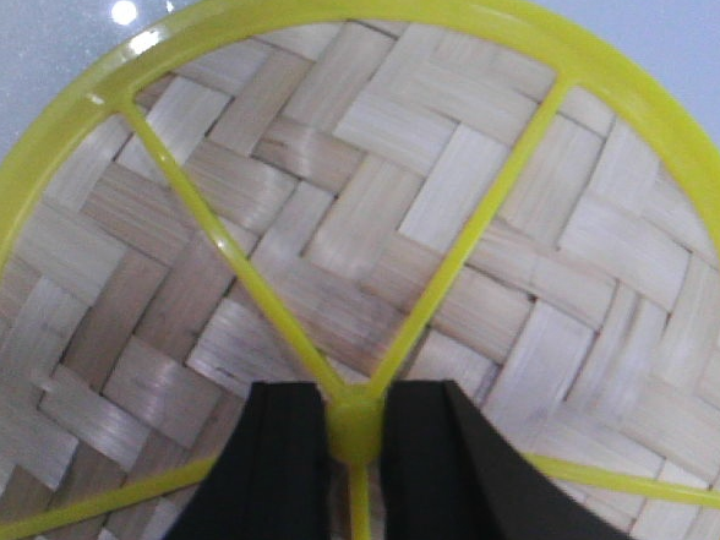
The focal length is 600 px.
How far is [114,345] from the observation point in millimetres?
140

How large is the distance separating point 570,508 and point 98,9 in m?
0.177

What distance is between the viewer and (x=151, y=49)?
0.154 m

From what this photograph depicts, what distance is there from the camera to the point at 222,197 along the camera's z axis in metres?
0.141

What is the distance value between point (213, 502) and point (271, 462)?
0.011 m

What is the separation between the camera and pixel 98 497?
139 millimetres

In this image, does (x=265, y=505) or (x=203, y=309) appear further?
(x=203, y=309)

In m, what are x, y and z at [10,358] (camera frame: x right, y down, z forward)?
(-0.085, 0.021, 0.146)

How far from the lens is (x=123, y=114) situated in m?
0.150

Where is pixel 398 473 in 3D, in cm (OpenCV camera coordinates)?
(0.6, 3.1, 9.2)

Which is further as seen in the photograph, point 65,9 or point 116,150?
point 65,9

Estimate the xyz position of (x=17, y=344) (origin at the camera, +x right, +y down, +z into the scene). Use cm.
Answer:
(-8.3, 1.8, 14.6)

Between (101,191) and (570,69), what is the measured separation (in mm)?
120

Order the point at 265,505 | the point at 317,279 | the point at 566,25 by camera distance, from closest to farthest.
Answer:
the point at 265,505 < the point at 317,279 < the point at 566,25

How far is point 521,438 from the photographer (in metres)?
0.134

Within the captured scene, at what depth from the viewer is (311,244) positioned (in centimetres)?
13.7

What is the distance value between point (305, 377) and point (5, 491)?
8.1 centimetres

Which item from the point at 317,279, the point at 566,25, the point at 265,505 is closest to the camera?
the point at 265,505

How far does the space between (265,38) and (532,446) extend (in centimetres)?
11.7

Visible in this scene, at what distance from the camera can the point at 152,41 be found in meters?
0.154

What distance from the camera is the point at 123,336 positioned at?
0.139m

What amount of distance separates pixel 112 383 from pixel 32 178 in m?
0.057
